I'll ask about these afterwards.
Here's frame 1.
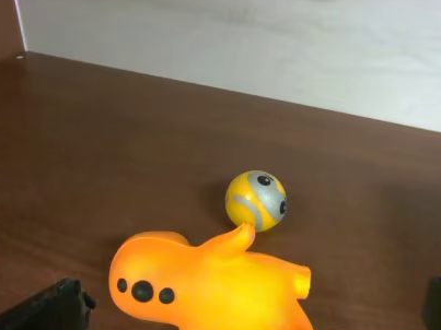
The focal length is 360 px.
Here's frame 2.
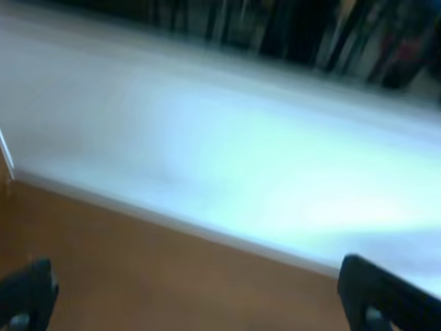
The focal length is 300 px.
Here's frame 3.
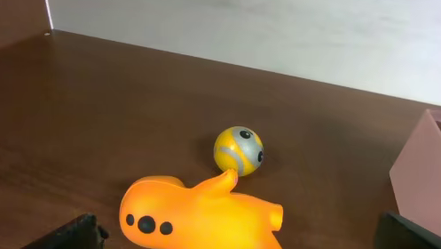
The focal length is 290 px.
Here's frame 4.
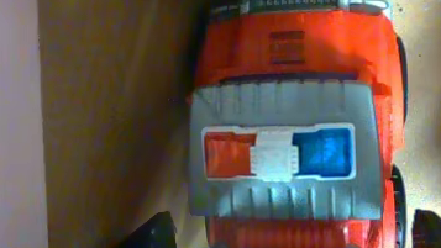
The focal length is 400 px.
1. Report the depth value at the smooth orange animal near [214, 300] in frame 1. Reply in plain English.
21.3 centimetres, roughly.
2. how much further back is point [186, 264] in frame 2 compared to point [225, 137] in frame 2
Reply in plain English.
Something like 12.3 centimetres.
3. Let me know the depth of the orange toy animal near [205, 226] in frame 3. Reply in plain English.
Around 21.5 centimetres.
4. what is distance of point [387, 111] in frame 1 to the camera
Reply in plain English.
Maybe 56.4 centimetres.
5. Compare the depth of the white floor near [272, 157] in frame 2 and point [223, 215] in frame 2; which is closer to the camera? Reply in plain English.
I'd say the white floor near [272, 157] in frame 2.
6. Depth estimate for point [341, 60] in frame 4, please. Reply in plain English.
Point [341, 60] in frame 4 sits about 9.2 centimetres away.
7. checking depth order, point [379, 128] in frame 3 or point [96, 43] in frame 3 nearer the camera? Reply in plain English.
That would be point [379, 128] in frame 3.
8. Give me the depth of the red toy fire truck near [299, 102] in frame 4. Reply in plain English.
7.8 centimetres from the camera.
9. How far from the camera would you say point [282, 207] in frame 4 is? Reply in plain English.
Point [282, 207] in frame 4 sits about 8.1 centimetres away.
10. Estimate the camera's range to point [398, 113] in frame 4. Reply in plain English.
It's about 9.9 centimetres away.
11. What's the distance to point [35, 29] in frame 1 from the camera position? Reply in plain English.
67.4 centimetres, roughly.
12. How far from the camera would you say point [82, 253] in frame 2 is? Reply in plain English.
59.9 centimetres, roughly.
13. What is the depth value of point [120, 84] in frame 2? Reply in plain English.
Roughly 48.4 centimetres from the viewpoint.
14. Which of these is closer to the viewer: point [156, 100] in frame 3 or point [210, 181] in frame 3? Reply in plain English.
Should be point [210, 181] in frame 3.
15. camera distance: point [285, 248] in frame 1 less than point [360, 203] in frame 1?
Yep
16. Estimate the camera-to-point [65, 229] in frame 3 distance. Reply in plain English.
I'd estimate 8.2 centimetres.
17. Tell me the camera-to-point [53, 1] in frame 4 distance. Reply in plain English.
It's about 6.5 centimetres away.
